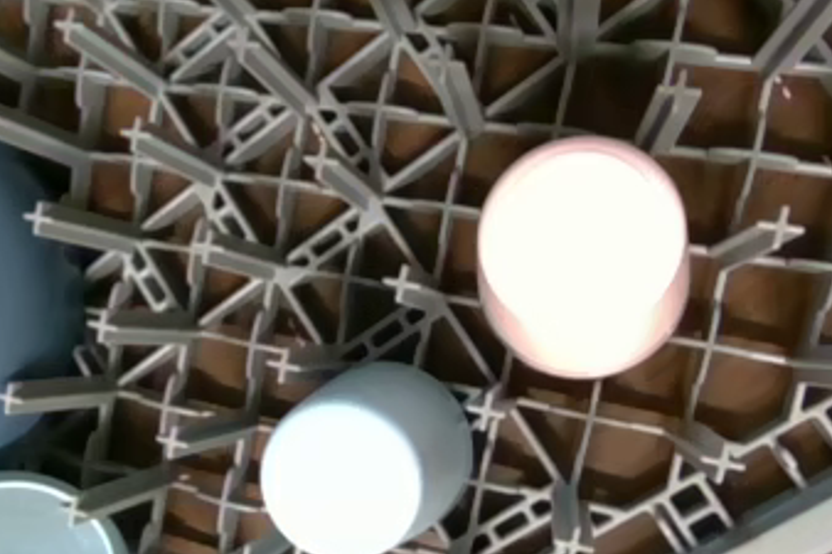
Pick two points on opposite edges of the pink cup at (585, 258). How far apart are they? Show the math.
Actual size ≈ 5.8 cm
Edges: (478, 258), (688, 258)
Apparent size = 688 − 478 = 210 px
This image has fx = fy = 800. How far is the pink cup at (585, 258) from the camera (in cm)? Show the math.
Depth = focal length × actual size / apparent size = 800 × 5.8 / 210 = 22.1 cm
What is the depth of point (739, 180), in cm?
31.7
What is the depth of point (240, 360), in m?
0.387
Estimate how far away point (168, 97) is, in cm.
38.2
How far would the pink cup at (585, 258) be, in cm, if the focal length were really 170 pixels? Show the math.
Depth = focal length × actual size / apparent size = 170 × 5.8 / 210 = 4.7 cm
